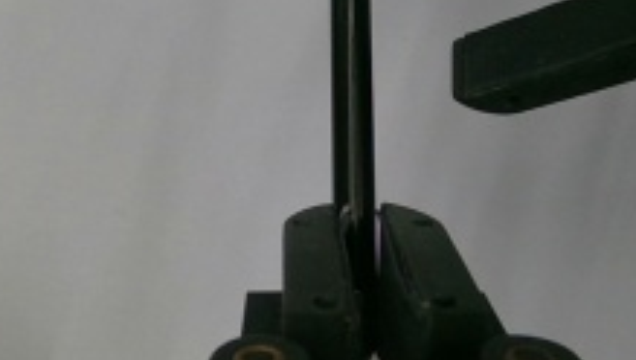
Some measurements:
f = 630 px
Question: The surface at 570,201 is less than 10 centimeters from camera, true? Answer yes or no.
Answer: no

